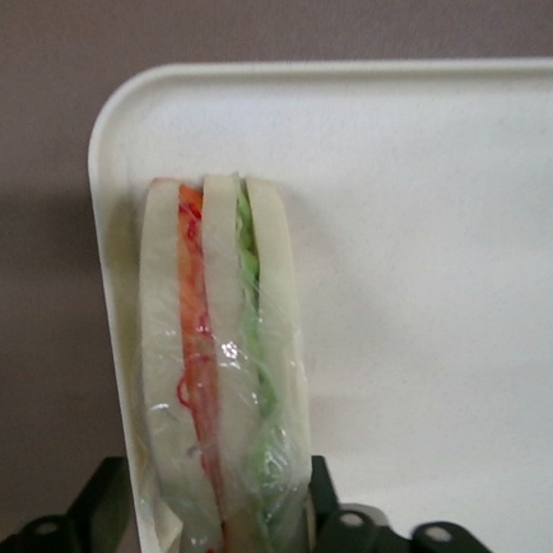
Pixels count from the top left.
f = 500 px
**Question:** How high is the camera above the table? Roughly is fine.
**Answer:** 0.20 metres

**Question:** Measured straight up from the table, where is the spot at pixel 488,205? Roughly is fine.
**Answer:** 0.00 metres

